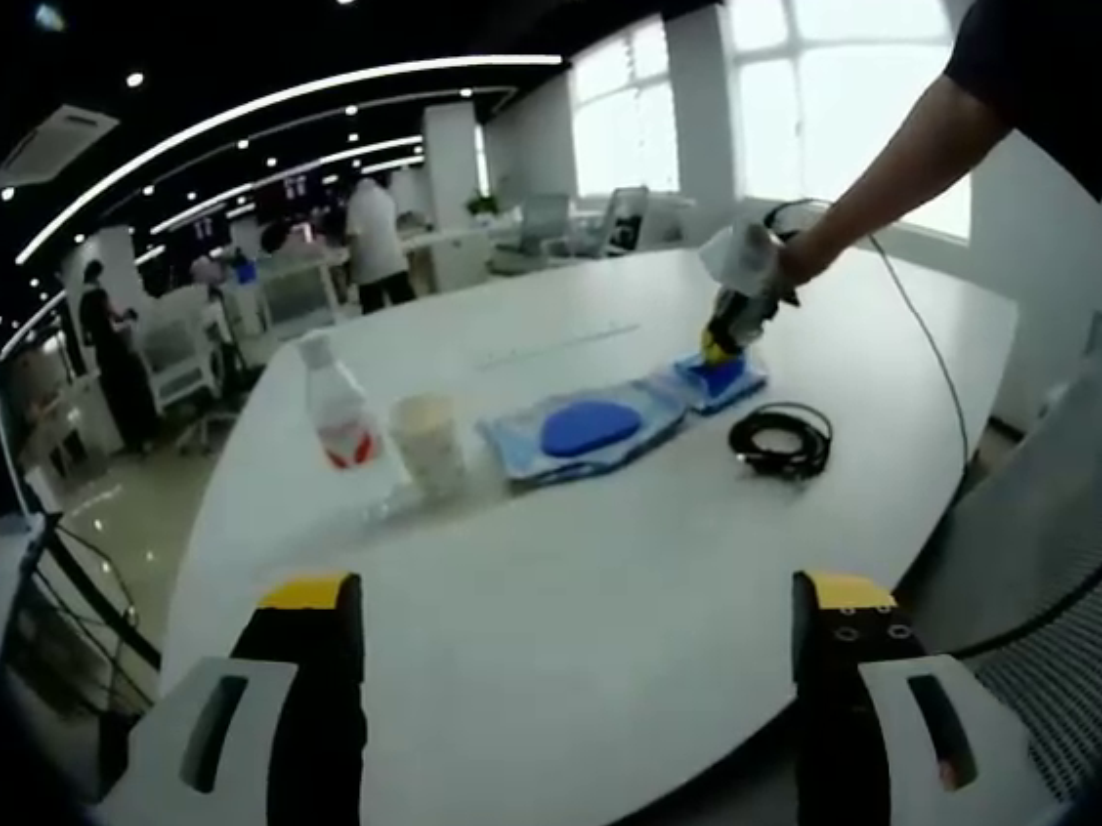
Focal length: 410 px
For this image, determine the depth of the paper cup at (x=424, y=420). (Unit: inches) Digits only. 13.4
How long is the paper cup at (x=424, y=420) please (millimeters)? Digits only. 95
